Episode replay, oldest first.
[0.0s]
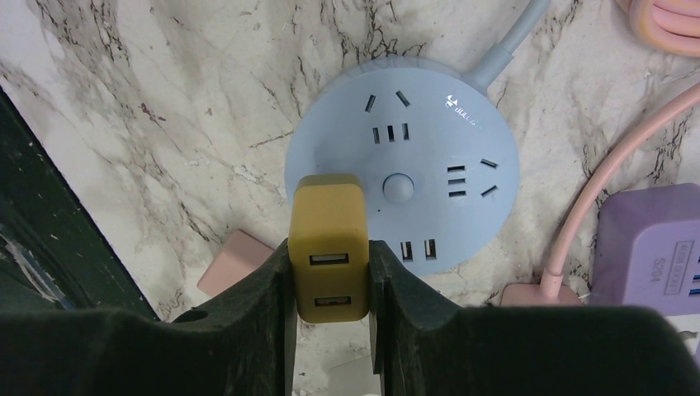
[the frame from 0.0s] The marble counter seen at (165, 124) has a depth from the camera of 19.2 cm.
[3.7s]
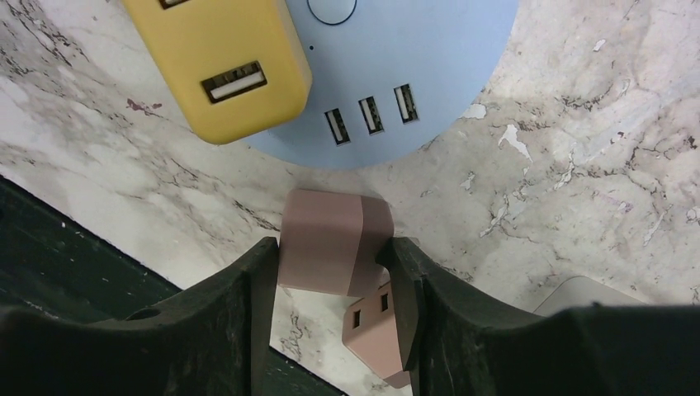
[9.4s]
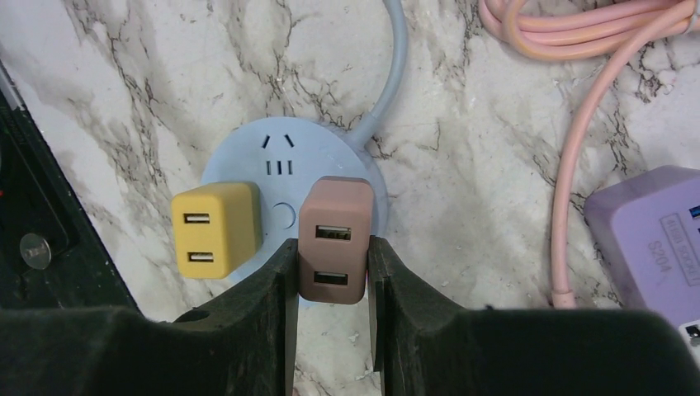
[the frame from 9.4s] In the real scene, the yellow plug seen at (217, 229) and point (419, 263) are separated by 11.7 cm, point to point.
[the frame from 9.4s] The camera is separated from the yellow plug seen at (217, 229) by 15.8 cm.
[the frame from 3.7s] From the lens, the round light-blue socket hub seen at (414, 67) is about 11.0 cm away.
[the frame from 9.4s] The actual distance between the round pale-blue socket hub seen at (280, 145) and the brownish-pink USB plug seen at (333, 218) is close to 8.1 cm.
